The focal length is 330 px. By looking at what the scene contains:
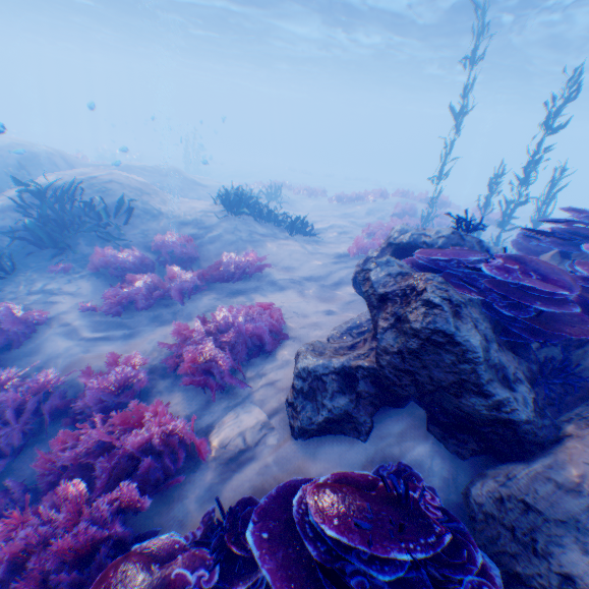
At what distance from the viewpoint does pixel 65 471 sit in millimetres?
4093

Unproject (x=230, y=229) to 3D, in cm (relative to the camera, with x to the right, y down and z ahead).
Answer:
(-206, -210, 1062)

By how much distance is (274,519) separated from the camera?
2.89 m

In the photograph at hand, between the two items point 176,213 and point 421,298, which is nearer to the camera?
point 421,298

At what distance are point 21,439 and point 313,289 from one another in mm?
6299

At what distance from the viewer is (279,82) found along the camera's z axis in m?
57.7

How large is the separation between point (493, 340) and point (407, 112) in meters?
86.1

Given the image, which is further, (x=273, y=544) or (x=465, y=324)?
(x=465, y=324)

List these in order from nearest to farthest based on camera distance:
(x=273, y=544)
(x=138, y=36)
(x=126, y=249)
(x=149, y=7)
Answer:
(x=273, y=544) → (x=126, y=249) → (x=149, y=7) → (x=138, y=36)

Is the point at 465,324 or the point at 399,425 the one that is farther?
the point at 399,425

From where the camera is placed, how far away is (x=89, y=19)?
110 feet

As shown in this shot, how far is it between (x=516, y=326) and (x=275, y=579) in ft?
11.8

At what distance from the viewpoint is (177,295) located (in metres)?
7.43

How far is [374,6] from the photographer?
20072mm

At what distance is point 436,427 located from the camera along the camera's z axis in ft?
12.3

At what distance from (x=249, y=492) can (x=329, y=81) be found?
188 ft

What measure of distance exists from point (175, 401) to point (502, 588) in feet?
15.0

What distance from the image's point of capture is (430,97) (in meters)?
49.6

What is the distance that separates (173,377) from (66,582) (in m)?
2.91

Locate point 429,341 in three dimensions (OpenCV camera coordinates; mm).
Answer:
(1399, 485, 3317)

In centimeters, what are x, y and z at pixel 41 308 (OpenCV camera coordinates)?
(-505, 29, 661)

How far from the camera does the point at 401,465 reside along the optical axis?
338cm

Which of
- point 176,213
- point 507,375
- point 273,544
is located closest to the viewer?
point 273,544
